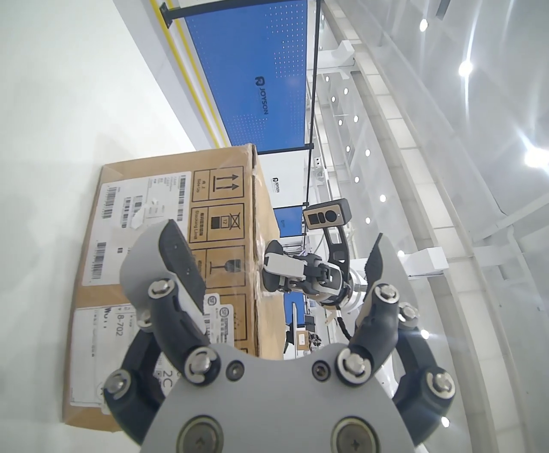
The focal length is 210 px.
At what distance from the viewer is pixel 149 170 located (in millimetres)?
192

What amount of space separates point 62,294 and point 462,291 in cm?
635.9

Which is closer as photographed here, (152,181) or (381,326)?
(381,326)

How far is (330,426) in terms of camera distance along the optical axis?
0.050 meters

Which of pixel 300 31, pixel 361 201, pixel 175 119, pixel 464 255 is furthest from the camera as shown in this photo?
pixel 361 201

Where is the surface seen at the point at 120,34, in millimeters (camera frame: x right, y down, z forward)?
(-201, -242, 232)

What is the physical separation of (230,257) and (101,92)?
0.235m

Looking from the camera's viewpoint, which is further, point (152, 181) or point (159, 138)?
point (159, 138)

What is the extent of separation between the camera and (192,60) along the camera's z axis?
5.530ft

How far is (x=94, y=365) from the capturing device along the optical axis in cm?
15.3

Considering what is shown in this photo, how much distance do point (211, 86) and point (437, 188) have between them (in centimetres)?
607.5

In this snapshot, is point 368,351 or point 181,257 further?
point 181,257

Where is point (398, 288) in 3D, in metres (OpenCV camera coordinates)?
(0.050, 0.026, 0.086)

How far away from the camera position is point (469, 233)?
4.837 m

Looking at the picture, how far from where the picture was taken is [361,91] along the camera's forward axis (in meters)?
7.388

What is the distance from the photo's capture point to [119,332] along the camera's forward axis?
15.9cm

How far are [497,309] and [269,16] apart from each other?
21.504 feet

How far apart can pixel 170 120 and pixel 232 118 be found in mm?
2104

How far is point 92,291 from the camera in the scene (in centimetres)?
16.9

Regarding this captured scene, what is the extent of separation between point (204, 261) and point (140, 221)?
72 millimetres

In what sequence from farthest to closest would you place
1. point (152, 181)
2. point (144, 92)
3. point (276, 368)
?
point (144, 92), point (152, 181), point (276, 368)

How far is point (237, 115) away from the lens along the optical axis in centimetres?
214.9

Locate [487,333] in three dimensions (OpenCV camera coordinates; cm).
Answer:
(464.0, 238.6, 415.2)
